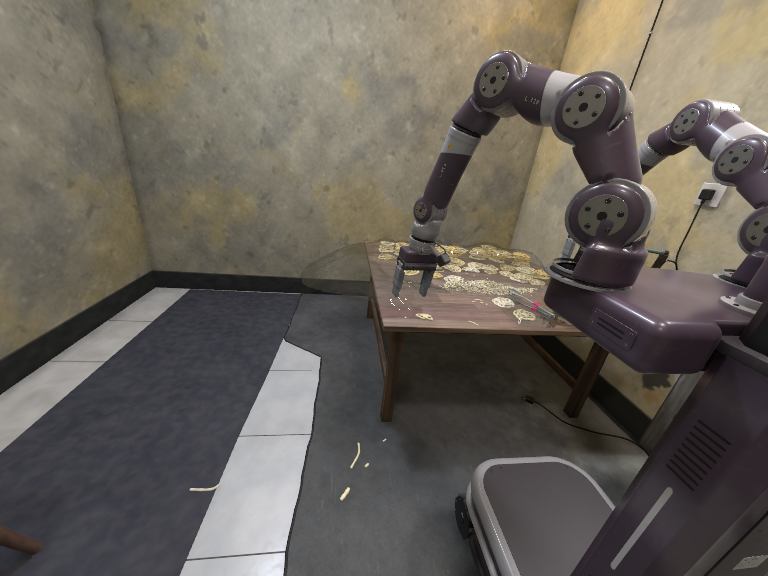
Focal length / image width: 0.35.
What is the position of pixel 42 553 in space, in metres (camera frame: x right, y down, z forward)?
(-0.926, 0.720, 0.800)

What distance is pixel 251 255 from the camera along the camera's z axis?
2.26m

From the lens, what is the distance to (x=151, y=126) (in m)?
1.86

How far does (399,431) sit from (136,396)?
1174 millimetres

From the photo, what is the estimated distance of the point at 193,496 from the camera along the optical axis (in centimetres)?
96.6

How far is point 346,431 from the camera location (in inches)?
49.45

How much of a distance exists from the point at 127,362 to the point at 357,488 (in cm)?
132.9

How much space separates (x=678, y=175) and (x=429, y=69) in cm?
149.0

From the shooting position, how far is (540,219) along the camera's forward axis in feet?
6.96

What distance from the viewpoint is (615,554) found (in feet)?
1.65

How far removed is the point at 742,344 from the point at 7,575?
160.6 centimetres

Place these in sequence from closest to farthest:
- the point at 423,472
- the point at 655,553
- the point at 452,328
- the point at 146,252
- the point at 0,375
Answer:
the point at 655,553
the point at 452,328
the point at 423,472
the point at 0,375
the point at 146,252

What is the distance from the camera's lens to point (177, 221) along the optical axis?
2098 millimetres

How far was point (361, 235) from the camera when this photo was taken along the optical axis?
229.6cm

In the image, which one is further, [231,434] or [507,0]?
[507,0]

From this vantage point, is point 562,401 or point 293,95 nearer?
point 562,401

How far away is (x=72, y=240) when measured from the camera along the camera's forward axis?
1.55 metres

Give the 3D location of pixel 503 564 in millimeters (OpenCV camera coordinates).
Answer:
(279, 646, 690)

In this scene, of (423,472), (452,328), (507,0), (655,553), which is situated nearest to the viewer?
(655,553)

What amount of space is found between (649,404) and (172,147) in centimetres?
300.1

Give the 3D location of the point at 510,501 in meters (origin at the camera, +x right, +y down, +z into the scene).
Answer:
(0.349, 0.589, 0.814)

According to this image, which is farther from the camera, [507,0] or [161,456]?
[507,0]

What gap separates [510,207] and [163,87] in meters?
2.47
